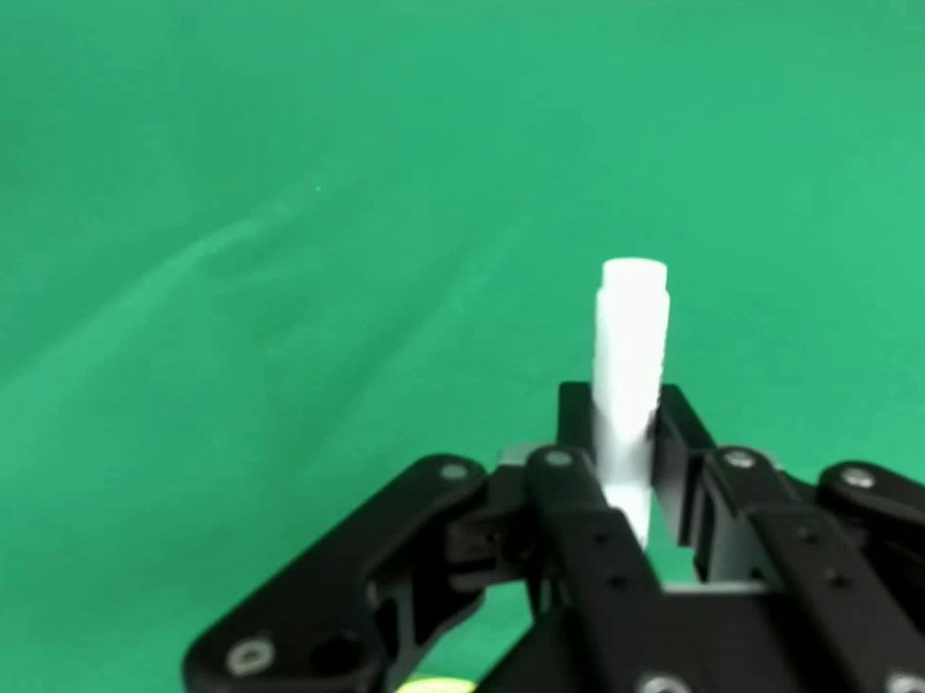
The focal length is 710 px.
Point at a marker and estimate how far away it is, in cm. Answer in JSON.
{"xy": [631, 365], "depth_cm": 15.3}
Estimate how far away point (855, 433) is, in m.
0.44
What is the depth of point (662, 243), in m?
0.44
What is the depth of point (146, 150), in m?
0.34
